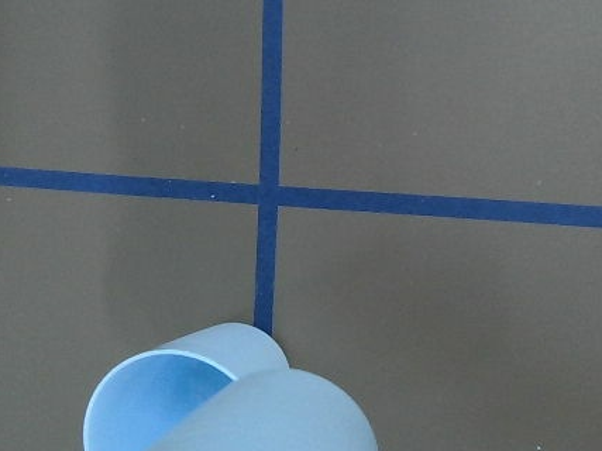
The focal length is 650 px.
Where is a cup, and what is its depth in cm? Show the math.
Pixel: (160, 384)
Opposite edges: (84, 440), (259, 330)
Apparent size = √((259 − 84)² + (440 − 330)²) = 207 px
Real size ≈ 9.1 cm
Depth = focal length × real size / apparent size = 650 × 9.1 / 207 = 28.6 cm
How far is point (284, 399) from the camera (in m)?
0.159
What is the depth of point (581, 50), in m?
0.296
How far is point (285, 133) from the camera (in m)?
0.320
